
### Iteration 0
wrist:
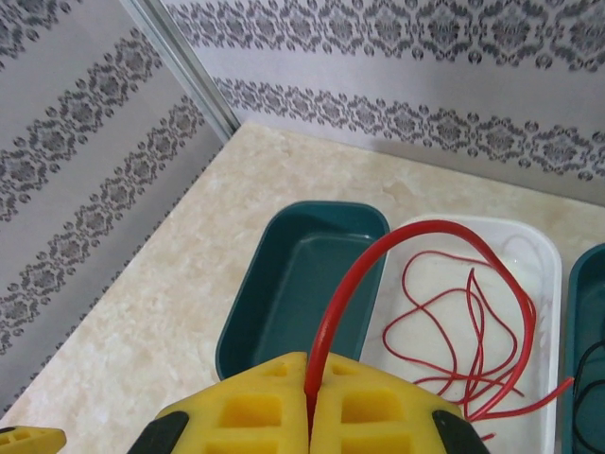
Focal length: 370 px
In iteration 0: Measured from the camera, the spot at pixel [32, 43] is 0.491 m away.
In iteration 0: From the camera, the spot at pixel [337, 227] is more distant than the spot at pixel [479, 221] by 0.112 m.

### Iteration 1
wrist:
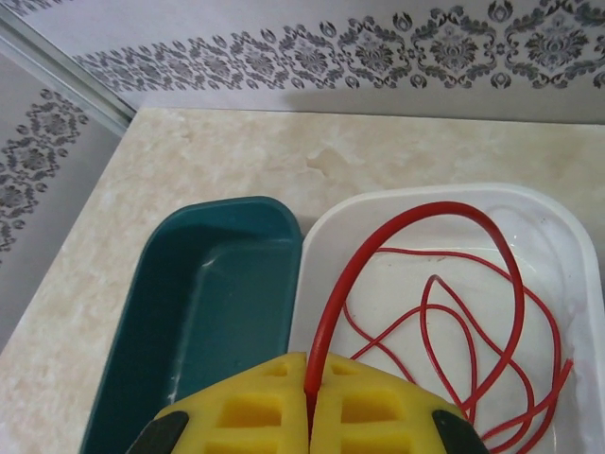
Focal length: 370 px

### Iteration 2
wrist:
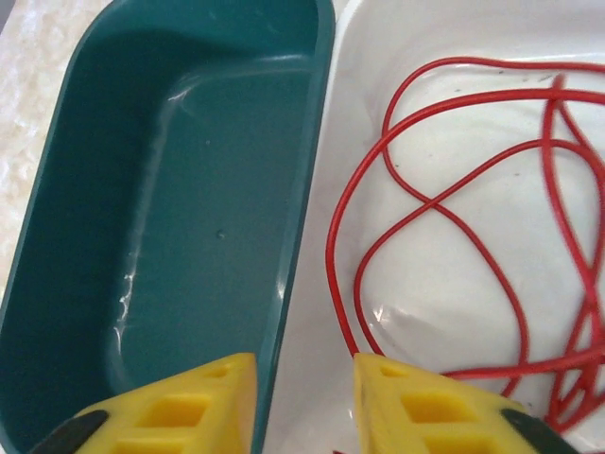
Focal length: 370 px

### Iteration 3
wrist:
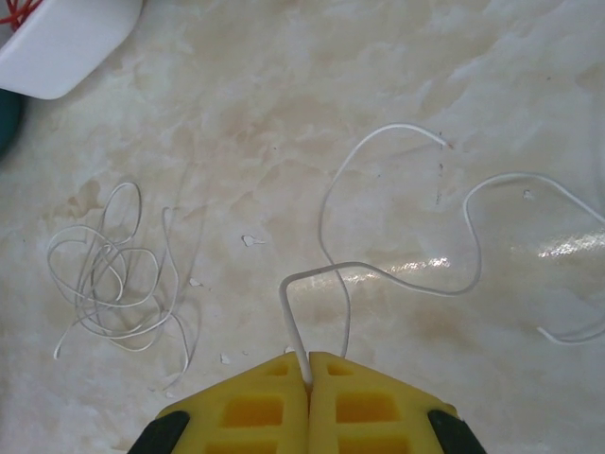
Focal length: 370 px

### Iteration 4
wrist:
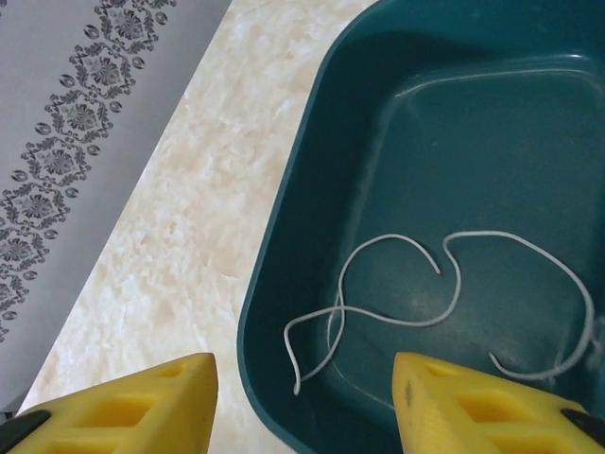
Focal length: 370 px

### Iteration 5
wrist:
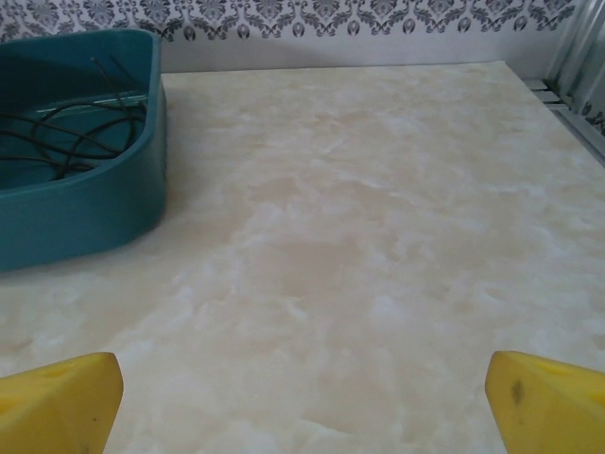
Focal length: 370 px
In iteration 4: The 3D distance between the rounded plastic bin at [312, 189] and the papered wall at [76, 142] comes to 0.355 m.
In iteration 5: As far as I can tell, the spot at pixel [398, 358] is 0.183 m from the camera.
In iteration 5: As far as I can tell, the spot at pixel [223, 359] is 0.185 m from the camera.
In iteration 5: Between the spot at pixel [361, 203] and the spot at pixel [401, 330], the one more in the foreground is the spot at pixel [401, 330].
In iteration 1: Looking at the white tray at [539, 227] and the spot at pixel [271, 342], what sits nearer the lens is the white tray at [539, 227].
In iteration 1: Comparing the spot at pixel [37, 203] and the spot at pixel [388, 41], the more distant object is the spot at pixel [37, 203].
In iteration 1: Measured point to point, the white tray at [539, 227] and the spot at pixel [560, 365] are 0.081 m apart.
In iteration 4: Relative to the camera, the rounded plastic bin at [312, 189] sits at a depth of 0.231 m.
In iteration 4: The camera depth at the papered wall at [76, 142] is 0.439 m.
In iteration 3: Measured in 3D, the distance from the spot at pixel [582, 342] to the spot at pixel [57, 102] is 0.406 m.
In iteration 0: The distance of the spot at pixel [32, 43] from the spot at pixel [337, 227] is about 0.476 m.
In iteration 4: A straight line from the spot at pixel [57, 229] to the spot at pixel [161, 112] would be 0.199 m long.
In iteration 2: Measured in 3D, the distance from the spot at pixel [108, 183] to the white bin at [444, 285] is 0.205 m.
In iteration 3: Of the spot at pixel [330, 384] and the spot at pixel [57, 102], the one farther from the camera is the spot at pixel [57, 102].
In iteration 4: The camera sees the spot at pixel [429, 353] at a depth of 0.207 m.
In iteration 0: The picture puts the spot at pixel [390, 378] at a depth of 0.076 m.
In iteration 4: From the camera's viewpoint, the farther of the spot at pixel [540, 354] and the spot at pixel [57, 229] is the spot at pixel [57, 229].
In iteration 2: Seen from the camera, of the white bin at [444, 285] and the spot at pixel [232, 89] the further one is the spot at pixel [232, 89].
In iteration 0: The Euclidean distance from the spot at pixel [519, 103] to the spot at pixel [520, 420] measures 0.304 m.
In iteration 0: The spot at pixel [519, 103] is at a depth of 0.372 m.
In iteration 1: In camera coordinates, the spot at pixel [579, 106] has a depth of 0.254 m.
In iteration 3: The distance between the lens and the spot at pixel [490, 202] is 0.180 m.
